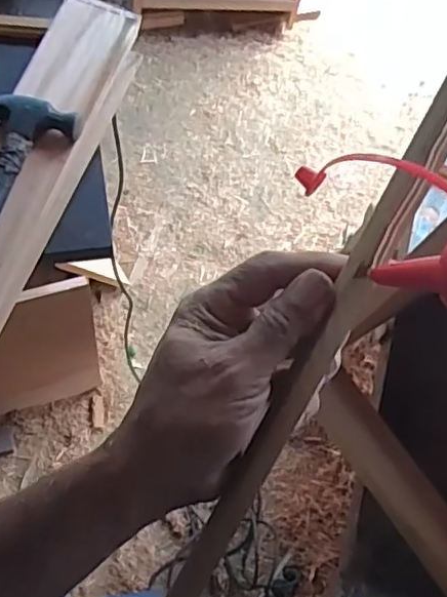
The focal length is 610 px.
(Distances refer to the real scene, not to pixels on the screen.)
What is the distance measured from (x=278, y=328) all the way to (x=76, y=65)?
52.4 centimetres

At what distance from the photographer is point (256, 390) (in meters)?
0.259

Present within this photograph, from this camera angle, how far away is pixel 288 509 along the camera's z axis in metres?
1.410

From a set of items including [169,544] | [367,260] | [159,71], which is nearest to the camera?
[367,260]

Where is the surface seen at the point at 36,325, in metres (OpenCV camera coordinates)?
(-0.451, 0.067, 1.399)

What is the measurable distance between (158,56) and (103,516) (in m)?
1.761

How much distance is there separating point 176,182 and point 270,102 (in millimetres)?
383

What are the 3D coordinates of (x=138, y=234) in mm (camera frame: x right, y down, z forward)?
(-236, -167, 1631)

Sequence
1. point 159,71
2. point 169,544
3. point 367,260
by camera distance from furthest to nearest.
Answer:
point 159,71 > point 169,544 > point 367,260

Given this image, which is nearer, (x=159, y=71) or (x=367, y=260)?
(x=367, y=260)

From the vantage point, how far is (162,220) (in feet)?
5.463

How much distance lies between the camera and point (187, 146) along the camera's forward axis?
5.713ft

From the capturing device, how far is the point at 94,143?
2.226ft

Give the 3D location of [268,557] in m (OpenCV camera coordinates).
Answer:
(0.092, 0.577, 1.329)

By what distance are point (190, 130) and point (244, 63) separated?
0.288 meters

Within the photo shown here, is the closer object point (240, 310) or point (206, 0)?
point (240, 310)

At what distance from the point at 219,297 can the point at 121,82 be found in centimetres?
51.2

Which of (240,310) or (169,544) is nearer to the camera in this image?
(240,310)

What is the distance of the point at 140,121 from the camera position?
1.755 m

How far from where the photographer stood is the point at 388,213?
0.835 ft

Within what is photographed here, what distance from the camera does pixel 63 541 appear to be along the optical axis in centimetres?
28.1

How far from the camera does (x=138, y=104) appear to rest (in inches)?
69.64

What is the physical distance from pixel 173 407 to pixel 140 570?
123.0 cm
